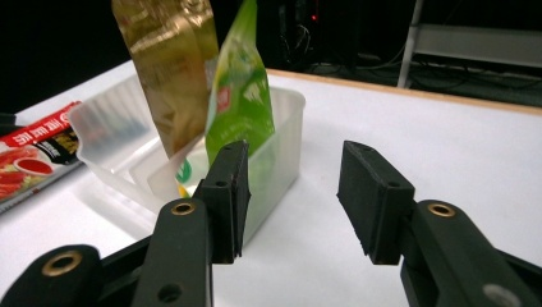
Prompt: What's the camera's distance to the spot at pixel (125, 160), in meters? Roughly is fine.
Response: 0.36 meters

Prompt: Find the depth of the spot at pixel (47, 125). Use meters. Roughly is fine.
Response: 0.41 meters

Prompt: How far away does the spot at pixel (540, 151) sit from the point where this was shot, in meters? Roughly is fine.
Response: 0.29 meters

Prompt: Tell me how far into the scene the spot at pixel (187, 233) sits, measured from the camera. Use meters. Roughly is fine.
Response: 0.06 meters

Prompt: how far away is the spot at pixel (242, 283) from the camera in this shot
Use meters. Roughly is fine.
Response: 0.22 meters

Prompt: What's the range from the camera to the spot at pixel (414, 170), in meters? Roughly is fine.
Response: 0.29 meters

